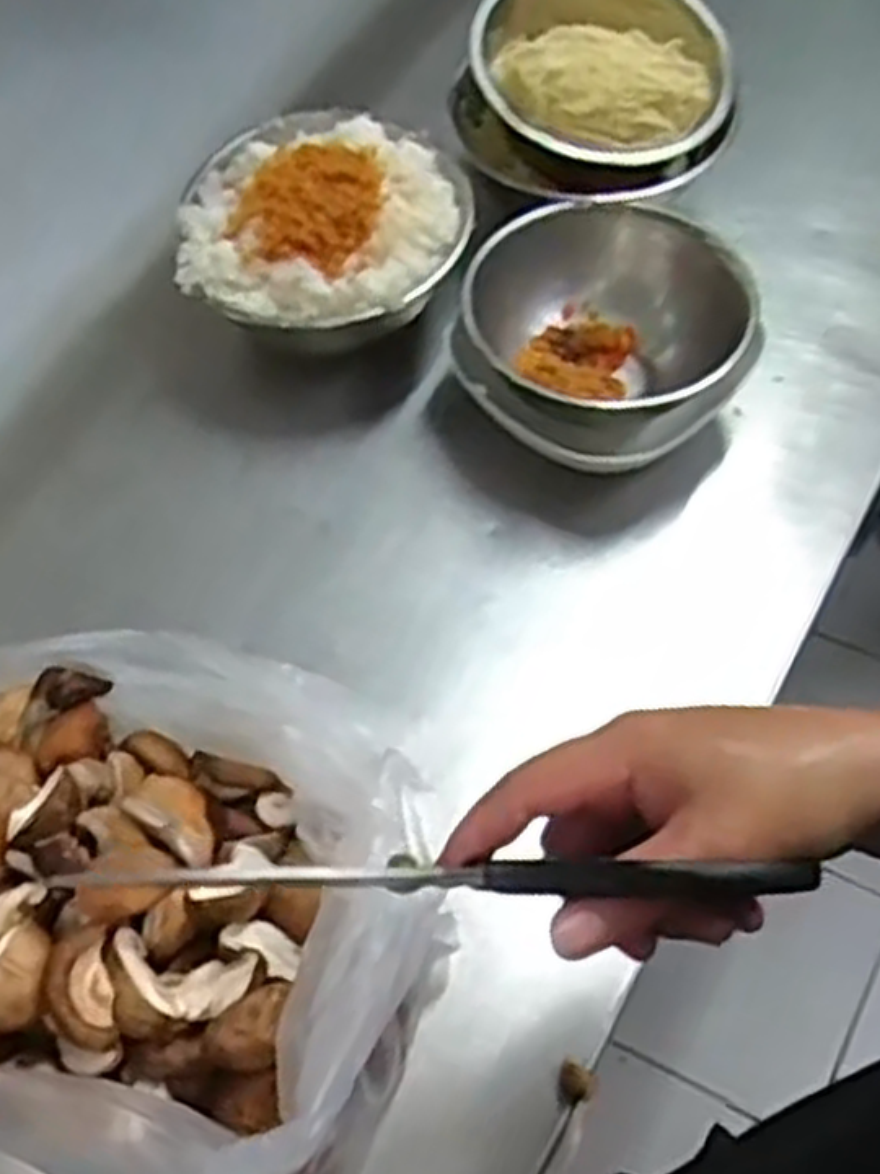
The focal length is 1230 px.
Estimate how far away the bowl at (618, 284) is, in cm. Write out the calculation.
Edges: (448, 342), (762, 340)
True span ~ 17.6 cm
Apparent span = sqrt((762 - 448)**2 + (342 - 340)**2) = 314 px
Distance = focal length * true span / apparent span = 1230 * 17.6 / 314 = 68.9 cm
